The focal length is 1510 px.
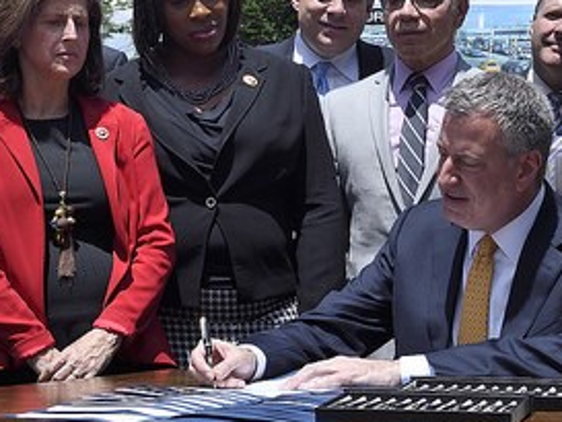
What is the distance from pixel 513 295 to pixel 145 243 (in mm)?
1164

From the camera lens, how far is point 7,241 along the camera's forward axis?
13.9ft

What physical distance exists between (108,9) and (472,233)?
25.8m

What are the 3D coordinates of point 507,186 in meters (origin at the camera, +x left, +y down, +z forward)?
(-0.57, -0.06, 3.73)

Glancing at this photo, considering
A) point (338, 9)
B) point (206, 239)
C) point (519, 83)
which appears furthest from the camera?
point (338, 9)

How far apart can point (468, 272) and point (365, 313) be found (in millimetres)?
340

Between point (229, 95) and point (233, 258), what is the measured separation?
1.78ft

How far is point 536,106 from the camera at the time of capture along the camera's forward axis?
3.78m

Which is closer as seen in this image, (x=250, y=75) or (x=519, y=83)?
(x=519, y=83)

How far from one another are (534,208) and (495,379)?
676 millimetres

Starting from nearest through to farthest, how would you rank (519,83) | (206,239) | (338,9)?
1. (519,83)
2. (206,239)
3. (338,9)

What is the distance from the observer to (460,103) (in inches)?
148

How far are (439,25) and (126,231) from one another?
1.54 meters

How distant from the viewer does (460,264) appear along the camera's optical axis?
386 cm

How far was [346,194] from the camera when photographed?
202 inches

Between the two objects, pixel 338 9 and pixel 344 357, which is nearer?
pixel 344 357

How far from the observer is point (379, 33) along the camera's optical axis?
1218 cm

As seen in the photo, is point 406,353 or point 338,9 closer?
point 406,353

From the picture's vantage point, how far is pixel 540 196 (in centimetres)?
382

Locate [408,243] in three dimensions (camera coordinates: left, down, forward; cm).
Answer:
(-34, 9, 399)

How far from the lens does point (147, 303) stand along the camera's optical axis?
14.1 ft

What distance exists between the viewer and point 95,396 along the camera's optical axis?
3.52 m

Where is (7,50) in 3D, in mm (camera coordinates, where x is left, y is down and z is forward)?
(784, -461, 4408)
